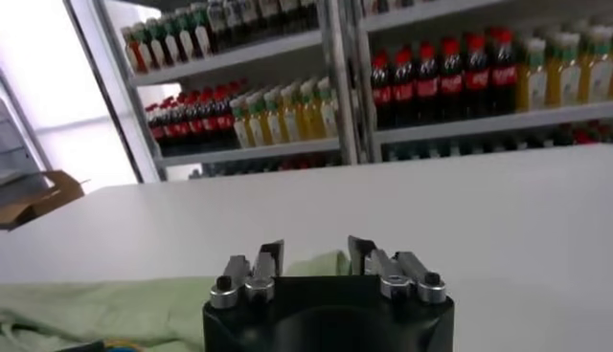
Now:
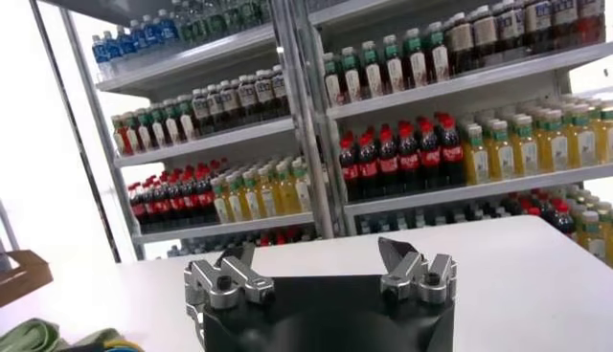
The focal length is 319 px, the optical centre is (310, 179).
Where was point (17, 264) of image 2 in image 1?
[52, 183]
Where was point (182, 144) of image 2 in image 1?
[198, 61]
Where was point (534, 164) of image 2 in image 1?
[604, 89]
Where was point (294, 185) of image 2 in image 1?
[319, 108]
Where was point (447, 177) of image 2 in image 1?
[494, 103]
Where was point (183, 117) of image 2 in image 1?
[198, 29]
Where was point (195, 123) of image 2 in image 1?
[212, 37]
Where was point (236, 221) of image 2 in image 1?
[256, 146]
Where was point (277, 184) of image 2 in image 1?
[300, 107]
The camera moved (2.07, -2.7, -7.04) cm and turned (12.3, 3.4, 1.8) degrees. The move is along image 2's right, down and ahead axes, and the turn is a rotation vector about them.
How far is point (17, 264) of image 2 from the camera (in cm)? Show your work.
Match in image 1: (52, 183)
Lens distortion: small
Corrected for the turn = (52, 183) rotated by (-12.3, -3.4, -1.8) degrees = (12, 264)
Disparity in x = 12 - 17 = -5 px, too small to triangulate
Estimated depth ≈ 255.8 cm
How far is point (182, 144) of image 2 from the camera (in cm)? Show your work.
Match in image 1: (198, 61)
Lens distortion: small
Corrected for the turn = (198, 61) rotated by (-12.3, -3.4, -1.8) degrees = (180, 136)
Disparity in y = 136 - 144 = -8 px, too small to triangulate
Estimated depth ≈ 129.8 cm
